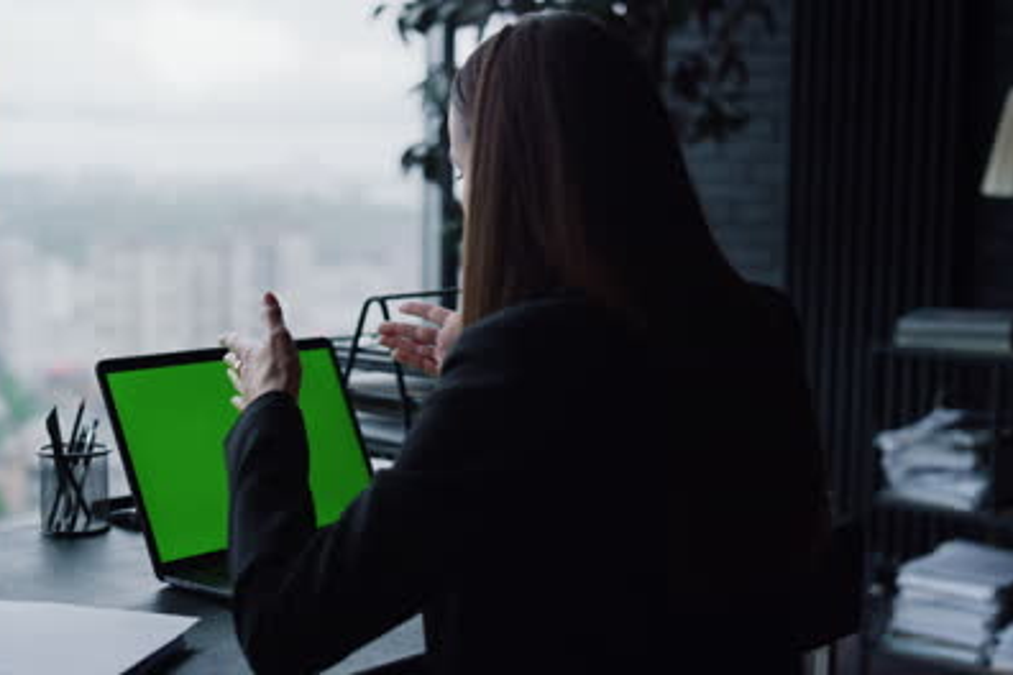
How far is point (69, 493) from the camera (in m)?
1.87
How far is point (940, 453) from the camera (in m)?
3.51
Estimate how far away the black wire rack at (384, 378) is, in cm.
222.1
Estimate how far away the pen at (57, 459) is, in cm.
186.7
